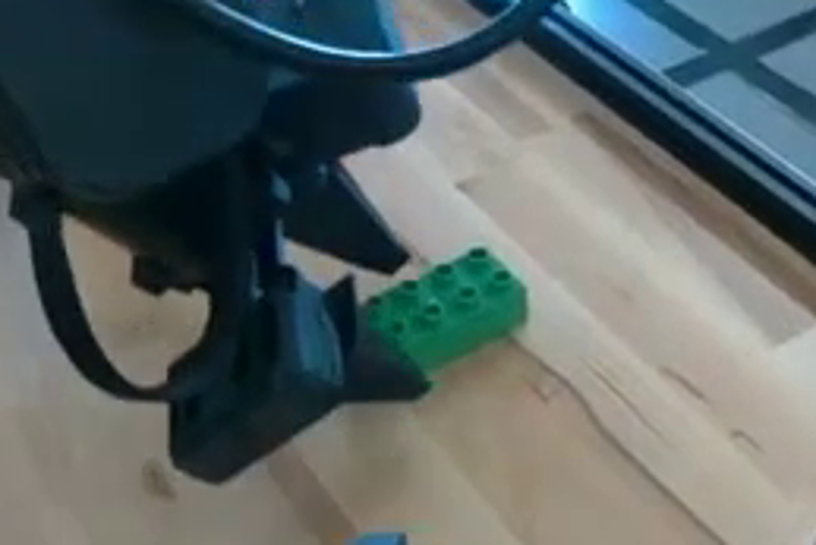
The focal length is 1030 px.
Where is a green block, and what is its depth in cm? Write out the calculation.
Pixel: (452, 310)
Edges: (430, 272), (470, 351)
Span in pixels = sqrt((470 - 430)**2 + (351 - 272)**2) = 89 px
Actual span ~ 3.5 cm
Depth = focal length * actual span / span in pixels = 1030 * 3.5 / 89 = 40.5 cm
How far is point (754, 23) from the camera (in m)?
2.11
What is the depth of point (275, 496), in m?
0.36
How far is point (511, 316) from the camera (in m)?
0.41
